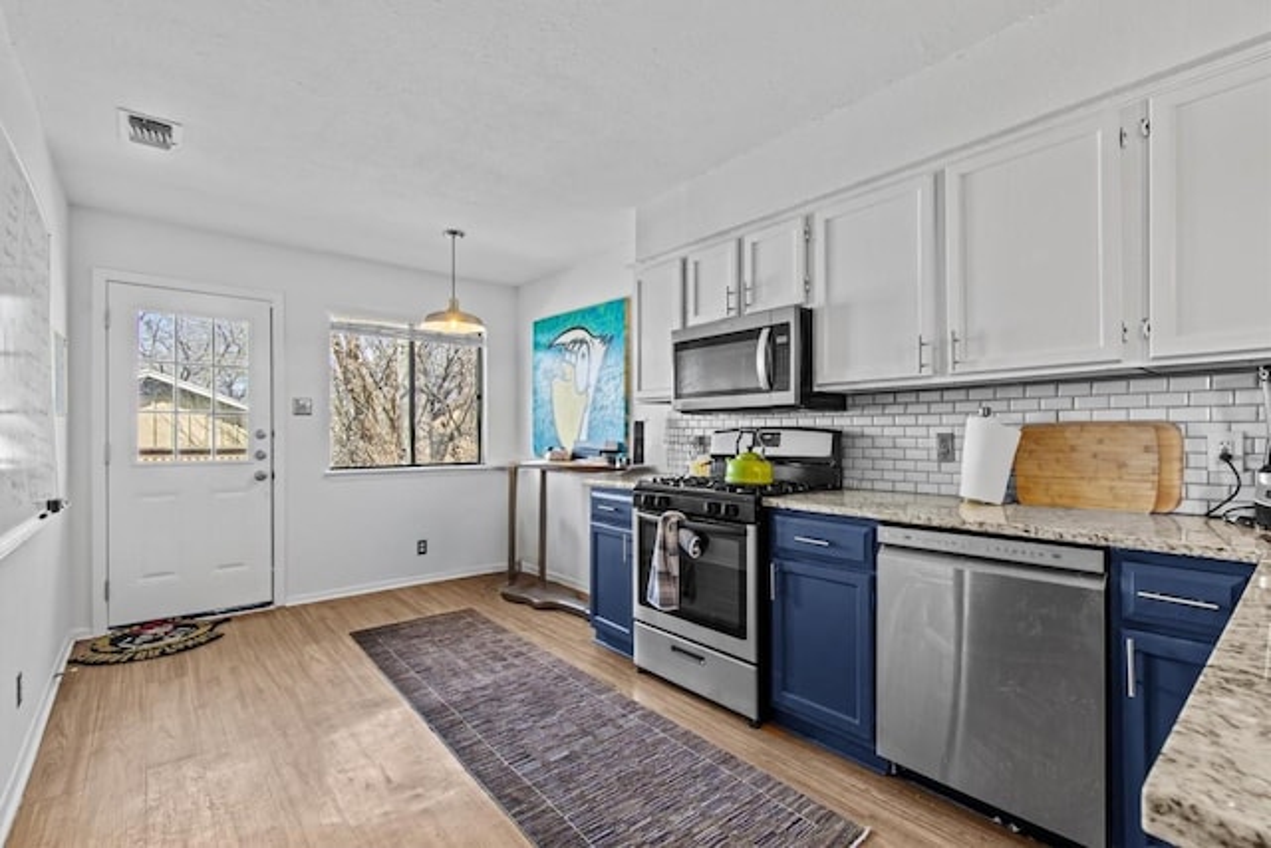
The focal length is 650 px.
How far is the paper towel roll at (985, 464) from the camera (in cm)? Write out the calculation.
Edge pixels: (995, 415), (978, 502)
Actual size ≈ 31.1 cm
Apparent size = √((995 − 978)² + (502 − 415)²) = 89 px
Distance = focal length × actual size ÷ apparent size = 650 × 31.1 ÷ 89 = 227.1 cm
